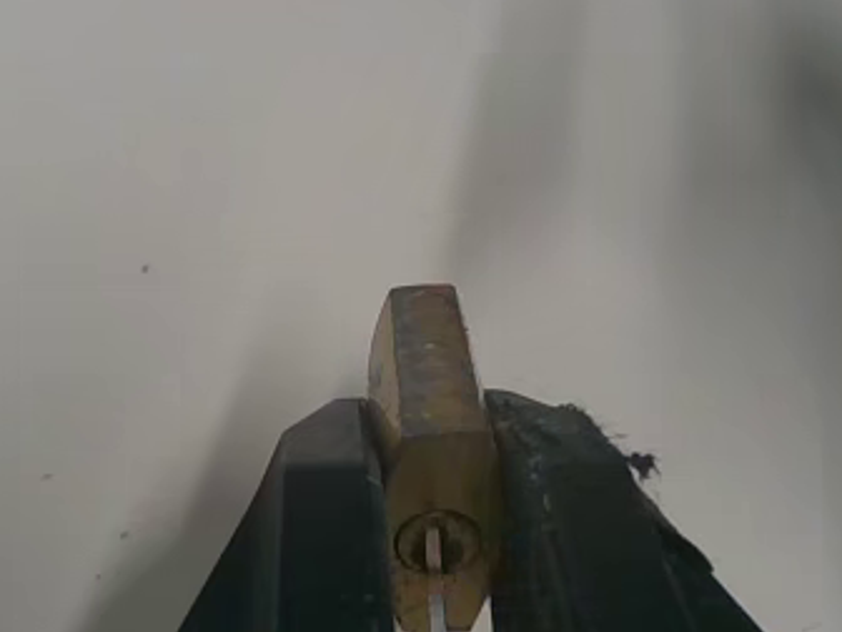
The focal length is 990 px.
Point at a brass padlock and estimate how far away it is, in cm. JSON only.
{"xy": [434, 447], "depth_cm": 8.5}
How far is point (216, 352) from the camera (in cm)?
14.5
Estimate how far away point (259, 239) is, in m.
0.16
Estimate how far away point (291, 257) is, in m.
0.16
